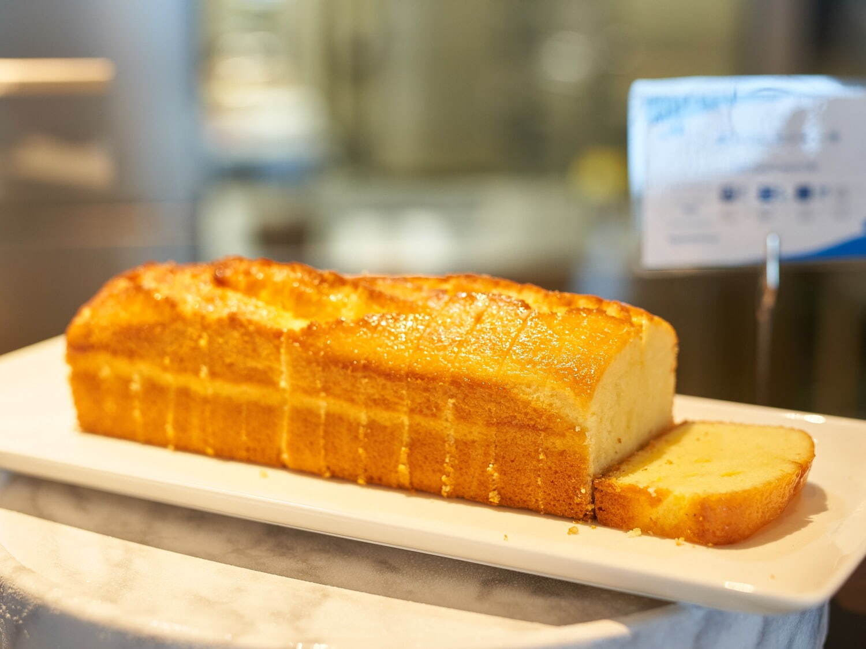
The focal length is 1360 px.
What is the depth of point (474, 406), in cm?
49.8
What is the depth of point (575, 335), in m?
0.491
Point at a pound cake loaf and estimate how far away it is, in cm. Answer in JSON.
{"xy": [374, 379], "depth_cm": 51.1}
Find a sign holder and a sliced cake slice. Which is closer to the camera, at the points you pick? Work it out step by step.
Sign holder: at (765, 317), depth: about 61.6 cm
Sliced cake slice: at (706, 482), depth: about 47.1 cm
Comparison: 47.1 < 61.6
Answer: sliced cake slice
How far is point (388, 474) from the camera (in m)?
0.514
